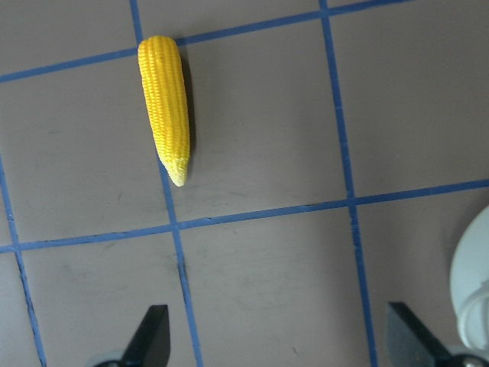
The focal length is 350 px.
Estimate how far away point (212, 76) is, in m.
0.460
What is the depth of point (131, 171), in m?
0.485
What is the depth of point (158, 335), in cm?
12.9
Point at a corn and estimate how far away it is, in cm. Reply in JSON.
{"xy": [158, 56], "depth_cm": 42.4}
